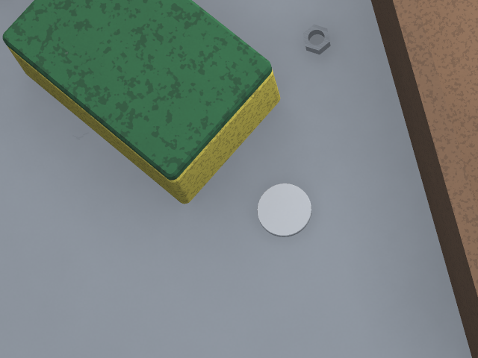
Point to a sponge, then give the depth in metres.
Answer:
(149, 80), 0.673 metres

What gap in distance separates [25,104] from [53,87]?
31mm

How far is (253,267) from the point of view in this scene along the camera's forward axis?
2.262 feet

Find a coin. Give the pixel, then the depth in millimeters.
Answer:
[284,209], 692 millimeters

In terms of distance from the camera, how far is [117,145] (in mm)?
695

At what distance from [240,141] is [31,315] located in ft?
0.341

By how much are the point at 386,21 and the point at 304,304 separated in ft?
0.370

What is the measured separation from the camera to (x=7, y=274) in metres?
0.700

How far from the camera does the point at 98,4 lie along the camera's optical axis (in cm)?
68.4

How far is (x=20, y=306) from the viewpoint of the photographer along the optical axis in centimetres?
69.6

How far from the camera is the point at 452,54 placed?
701 millimetres

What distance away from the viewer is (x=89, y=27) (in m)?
0.682

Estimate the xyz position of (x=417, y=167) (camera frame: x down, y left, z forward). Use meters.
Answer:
(-0.004, -0.068, 0.693)

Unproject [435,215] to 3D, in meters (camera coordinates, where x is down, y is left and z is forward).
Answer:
(0.013, -0.072, 0.662)

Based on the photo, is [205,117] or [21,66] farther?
[21,66]

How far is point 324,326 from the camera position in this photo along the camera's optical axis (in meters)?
0.680
